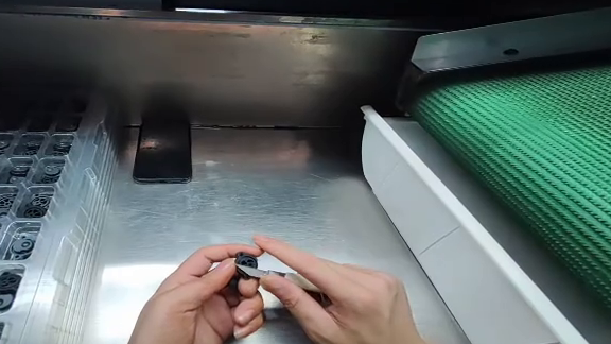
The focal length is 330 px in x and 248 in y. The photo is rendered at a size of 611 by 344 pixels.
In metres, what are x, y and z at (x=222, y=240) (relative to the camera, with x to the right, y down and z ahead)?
(-0.094, 0.104, 0.364)

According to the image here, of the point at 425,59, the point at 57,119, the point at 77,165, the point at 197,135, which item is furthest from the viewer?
the point at 197,135

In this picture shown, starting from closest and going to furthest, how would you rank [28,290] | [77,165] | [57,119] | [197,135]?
1. [28,290]
2. [77,165]
3. [57,119]
4. [197,135]

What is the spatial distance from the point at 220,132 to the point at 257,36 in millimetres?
194

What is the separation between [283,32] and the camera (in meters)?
0.425

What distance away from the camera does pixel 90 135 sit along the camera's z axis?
1.137 feet

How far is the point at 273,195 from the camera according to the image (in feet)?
1.476

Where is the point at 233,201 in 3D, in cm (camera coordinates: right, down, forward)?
(-9.3, 5.1, 41.9)

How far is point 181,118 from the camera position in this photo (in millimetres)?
535

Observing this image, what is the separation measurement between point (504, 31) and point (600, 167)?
26.1cm

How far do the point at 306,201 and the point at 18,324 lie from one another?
350 millimetres

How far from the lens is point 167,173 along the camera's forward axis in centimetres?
42.8

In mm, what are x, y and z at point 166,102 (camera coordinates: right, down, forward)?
(-239, -162, 538)

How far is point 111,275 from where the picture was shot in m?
0.305

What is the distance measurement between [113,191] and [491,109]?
1.419ft

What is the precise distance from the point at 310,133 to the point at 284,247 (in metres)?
0.369

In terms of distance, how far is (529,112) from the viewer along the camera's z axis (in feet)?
1.241

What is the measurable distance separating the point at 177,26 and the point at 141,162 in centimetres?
23.5

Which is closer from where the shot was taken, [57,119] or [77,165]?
[77,165]

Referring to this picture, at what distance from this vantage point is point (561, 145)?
1.109ft

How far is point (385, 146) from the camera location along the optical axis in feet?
1.482

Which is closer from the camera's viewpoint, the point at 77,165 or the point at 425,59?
the point at 77,165

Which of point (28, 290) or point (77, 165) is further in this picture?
point (77, 165)
